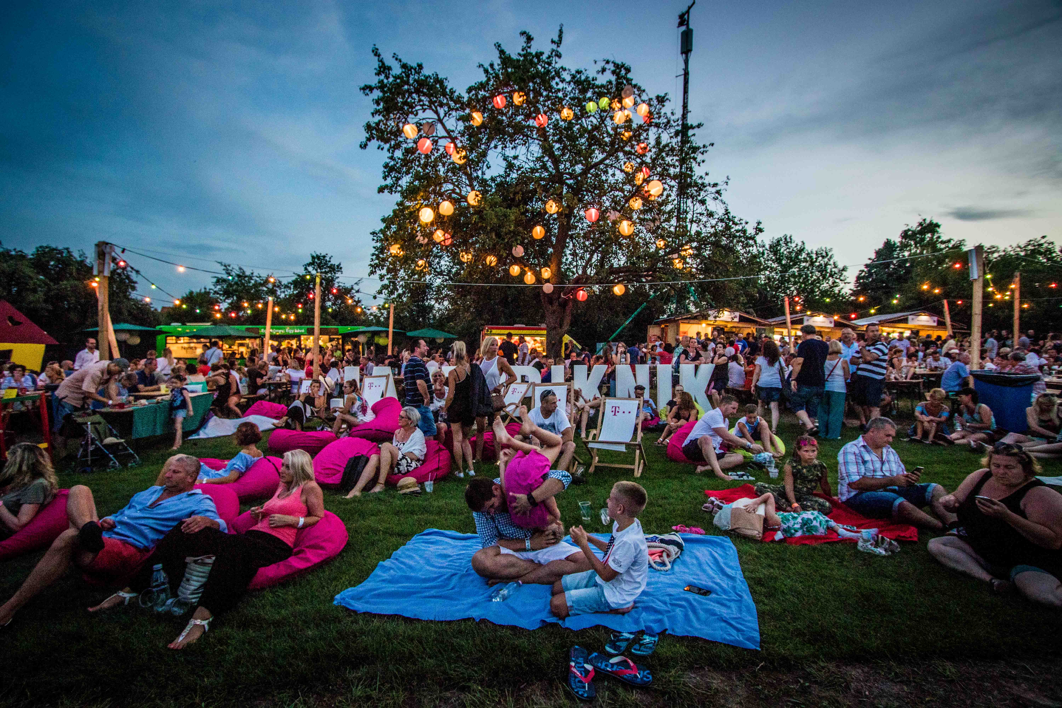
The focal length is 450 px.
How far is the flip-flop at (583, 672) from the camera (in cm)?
227.1
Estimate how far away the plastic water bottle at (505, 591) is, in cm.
308.4
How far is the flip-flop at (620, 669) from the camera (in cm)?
229.3
